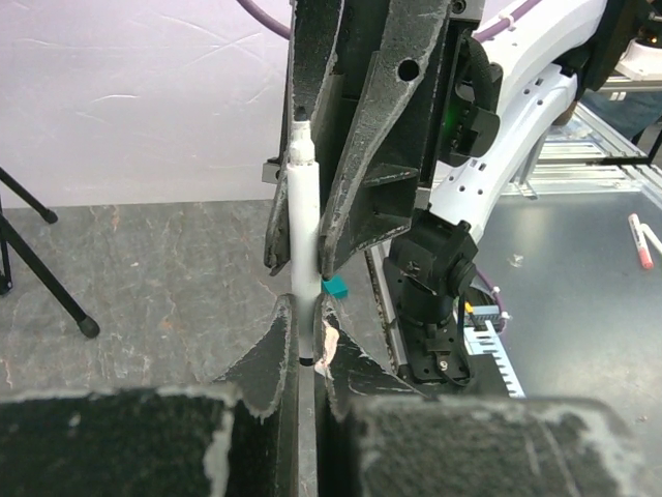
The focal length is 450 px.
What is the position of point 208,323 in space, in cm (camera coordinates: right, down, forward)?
(-15.1, 9.2, 54.3)

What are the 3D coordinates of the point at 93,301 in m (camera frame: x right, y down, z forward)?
(-0.304, 0.068, 0.559)

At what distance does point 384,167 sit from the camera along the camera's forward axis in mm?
181

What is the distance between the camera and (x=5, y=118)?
64.9 cm

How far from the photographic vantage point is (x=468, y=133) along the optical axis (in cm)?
30.2

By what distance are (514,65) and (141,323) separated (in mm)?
478

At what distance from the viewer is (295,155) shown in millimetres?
126

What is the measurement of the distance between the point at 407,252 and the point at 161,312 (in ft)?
1.025

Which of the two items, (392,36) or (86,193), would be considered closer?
(392,36)

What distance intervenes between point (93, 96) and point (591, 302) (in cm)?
75.0

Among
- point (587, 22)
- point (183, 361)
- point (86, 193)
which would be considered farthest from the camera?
point (86, 193)

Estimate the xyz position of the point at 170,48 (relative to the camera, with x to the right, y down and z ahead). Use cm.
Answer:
(-22.4, -27.8, 61.0)

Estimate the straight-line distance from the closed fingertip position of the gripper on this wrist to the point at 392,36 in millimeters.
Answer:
95

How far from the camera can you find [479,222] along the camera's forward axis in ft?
1.511

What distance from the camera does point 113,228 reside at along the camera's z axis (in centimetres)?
67.1

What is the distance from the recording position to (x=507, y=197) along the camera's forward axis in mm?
769

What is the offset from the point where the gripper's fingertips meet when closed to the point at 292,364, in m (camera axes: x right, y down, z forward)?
(0.000, 0.004, -0.059)

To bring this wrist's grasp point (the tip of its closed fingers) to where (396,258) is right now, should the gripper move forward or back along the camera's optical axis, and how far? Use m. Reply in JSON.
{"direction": "forward", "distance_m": 0.330}

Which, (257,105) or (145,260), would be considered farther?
(257,105)

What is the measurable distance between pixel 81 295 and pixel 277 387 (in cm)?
58.7

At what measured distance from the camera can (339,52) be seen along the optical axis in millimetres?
164

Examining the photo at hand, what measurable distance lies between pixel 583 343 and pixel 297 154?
53.9 centimetres

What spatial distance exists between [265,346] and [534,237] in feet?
2.218

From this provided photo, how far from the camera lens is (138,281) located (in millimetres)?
590

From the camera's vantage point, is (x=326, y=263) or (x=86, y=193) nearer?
(x=326, y=263)

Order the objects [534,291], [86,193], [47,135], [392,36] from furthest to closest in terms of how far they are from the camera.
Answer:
[86,193], [47,135], [534,291], [392,36]

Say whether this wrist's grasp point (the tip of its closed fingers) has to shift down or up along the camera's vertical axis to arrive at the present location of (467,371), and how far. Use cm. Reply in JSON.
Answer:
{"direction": "down", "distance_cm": 11.7}
